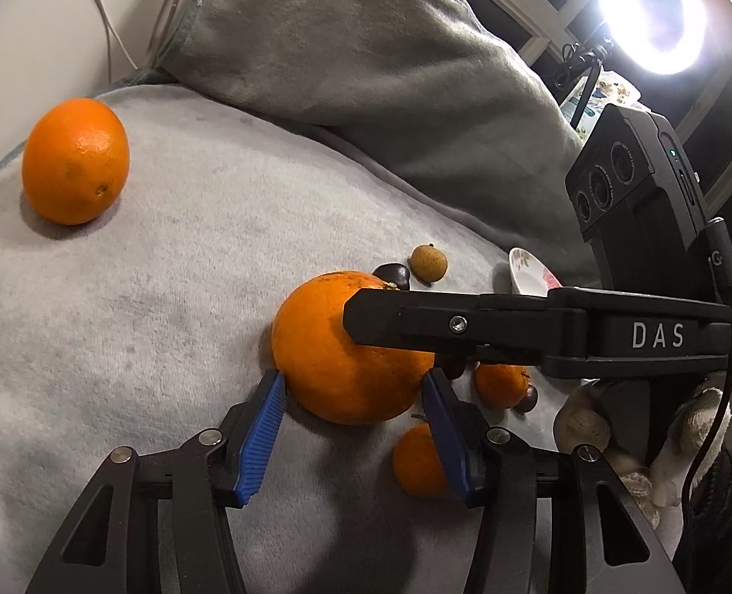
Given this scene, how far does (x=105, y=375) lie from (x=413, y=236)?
251mm

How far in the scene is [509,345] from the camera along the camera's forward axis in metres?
0.072

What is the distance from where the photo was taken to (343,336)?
4.29 inches

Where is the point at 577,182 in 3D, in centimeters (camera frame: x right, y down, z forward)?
(12.0, -6.4, 14.2)

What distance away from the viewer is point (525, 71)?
9.94 inches

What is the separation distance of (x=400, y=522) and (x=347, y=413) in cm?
6.3

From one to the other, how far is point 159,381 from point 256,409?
0.046 metres

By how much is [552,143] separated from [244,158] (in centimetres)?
32.5

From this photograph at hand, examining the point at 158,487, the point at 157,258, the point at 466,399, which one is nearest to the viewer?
the point at 158,487

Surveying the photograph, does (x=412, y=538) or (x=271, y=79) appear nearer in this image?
(x=412, y=538)

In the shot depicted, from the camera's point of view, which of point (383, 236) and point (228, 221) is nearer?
point (228, 221)

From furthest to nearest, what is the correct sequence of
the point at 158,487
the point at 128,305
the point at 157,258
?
the point at 157,258
the point at 128,305
the point at 158,487

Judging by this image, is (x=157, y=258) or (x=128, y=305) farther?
(x=157, y=258)

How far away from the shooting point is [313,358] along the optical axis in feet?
0.357

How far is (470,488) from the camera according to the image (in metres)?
0.063

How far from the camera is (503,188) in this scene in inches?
13.44

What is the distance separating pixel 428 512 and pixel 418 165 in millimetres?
328

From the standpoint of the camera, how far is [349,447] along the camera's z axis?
0.129 meters

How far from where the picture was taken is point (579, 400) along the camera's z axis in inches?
4.20

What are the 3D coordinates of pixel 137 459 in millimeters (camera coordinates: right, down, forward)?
(-60, 44, 60)

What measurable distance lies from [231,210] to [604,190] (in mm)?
204

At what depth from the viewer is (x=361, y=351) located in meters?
0.107

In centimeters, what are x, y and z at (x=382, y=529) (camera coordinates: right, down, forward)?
(0.8, 10.0, 11.0)
